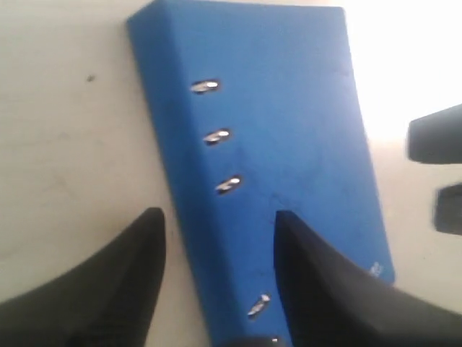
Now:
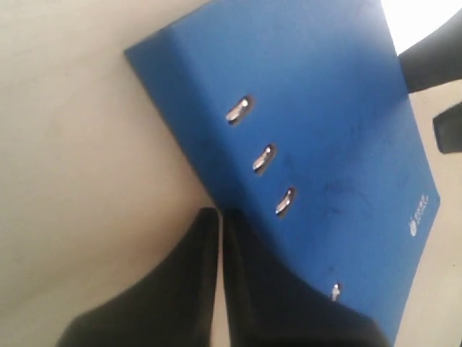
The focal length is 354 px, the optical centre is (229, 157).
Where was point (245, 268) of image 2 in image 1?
on the gripper
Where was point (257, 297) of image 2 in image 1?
on the gripper
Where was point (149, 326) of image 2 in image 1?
on the gripper
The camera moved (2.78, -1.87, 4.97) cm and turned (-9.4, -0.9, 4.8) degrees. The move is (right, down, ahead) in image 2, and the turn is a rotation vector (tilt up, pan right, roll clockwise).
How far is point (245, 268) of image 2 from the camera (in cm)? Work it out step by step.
Match in image 1: it moves with the camera, so can't triangulate
Depth by eye ≈ 7.9 cm
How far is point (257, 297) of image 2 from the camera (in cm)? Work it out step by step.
Match in image 1: it moves with the camera, so can't triangulate
Depth by eye ≈ 6.6 cm
